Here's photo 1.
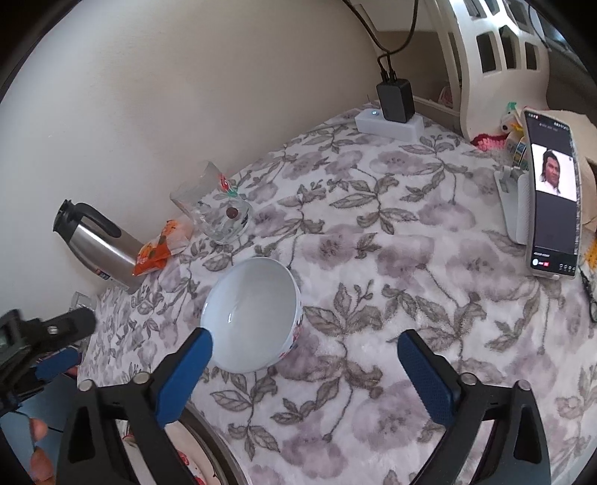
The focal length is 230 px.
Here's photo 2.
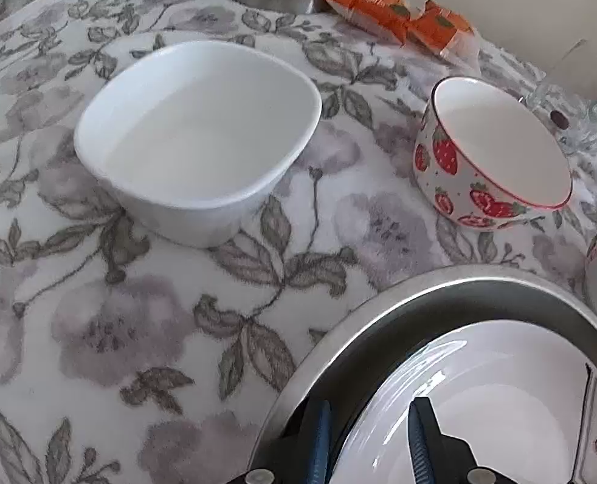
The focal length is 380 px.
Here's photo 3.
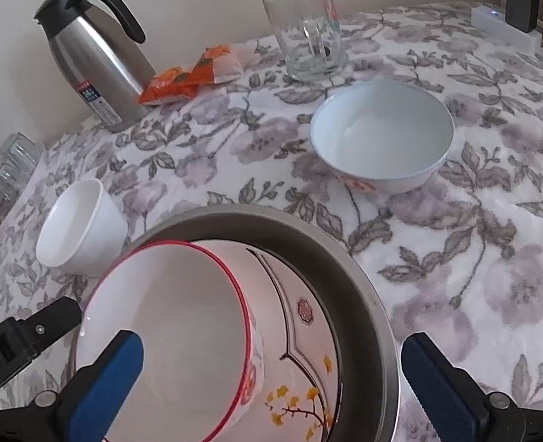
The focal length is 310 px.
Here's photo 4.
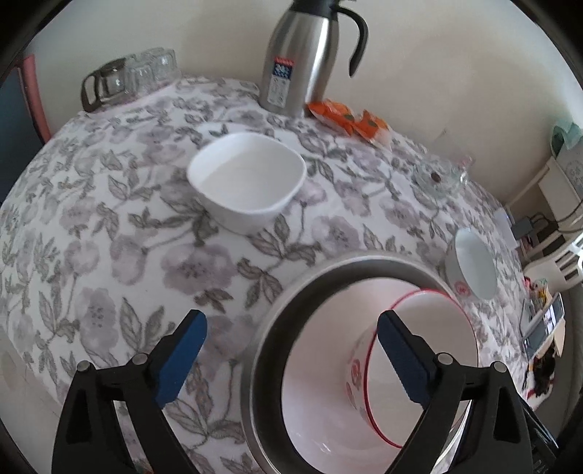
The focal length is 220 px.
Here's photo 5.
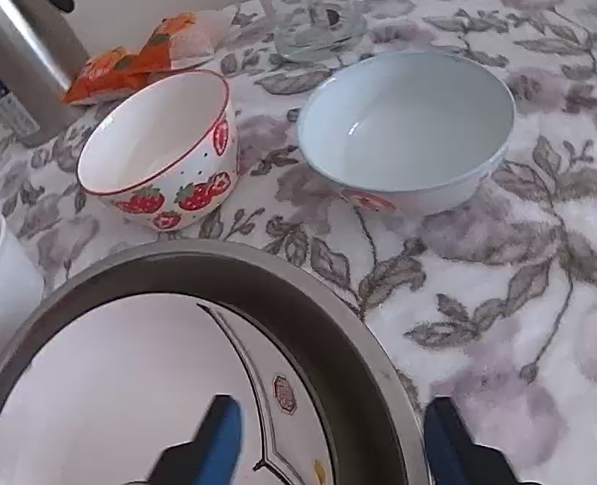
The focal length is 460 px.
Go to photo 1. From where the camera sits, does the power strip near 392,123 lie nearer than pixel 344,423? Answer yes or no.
No

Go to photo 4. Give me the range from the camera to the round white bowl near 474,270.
It's roughly 26.1 cm from the lens.

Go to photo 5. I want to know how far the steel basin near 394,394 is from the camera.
About 13.7 cm from the camera.

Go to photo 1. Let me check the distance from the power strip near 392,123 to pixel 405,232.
Straight line: 19.5 cm.

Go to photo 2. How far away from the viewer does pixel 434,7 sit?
Its depth is about 33.6 cm.

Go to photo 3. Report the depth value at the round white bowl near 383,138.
Looks like 24.8 cm.

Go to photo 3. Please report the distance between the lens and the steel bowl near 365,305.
Approximately 14.7 cm.

